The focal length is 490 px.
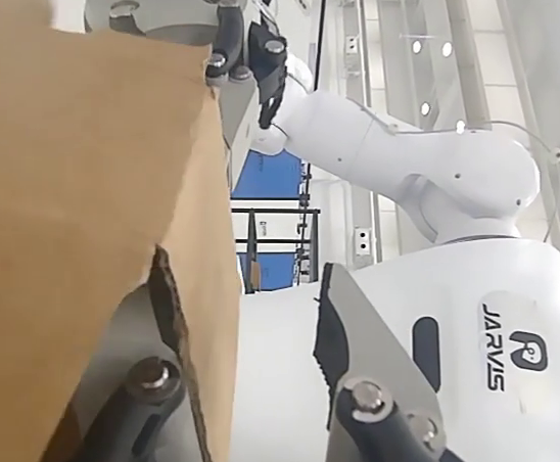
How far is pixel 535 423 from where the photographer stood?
1.184ft

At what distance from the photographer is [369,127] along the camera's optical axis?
1.921ft

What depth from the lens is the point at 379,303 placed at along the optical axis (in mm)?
462

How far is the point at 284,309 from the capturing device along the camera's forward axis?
0.503 metres

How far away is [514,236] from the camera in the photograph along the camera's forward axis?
0.531 meters

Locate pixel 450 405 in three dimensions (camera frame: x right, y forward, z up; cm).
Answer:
(13.4, 37.6, -13.7)

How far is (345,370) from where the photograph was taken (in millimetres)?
97

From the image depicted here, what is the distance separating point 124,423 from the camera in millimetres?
76

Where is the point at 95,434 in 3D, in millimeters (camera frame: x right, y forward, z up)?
(-30, 74, -32)

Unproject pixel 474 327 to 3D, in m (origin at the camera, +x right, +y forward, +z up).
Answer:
(0.159, 0.395, -0.078)

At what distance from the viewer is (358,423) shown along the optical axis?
0.082 m

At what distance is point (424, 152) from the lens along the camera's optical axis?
22.52 inches
